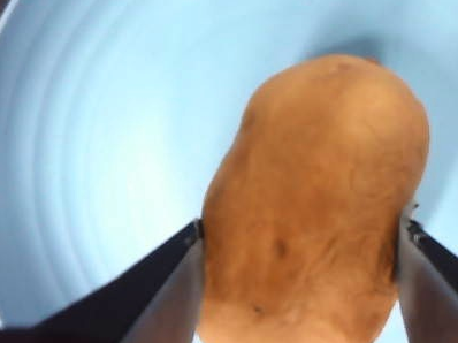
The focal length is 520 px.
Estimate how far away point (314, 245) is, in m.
0.118
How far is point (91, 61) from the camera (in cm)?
16.4
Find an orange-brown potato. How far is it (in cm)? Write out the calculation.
Pixel: (317, 180)
Opposite edges: (205, 198), (395, 240)
Apparent size = sqrt((395 - 205)^2 + (240 - 198)^2) = 195 px
Physical size: about 4.8 cm
Depth = focal length * physical size / apparent size = 520 * 4.8 / 195 = 12.8 cm
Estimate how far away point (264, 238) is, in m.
0.119
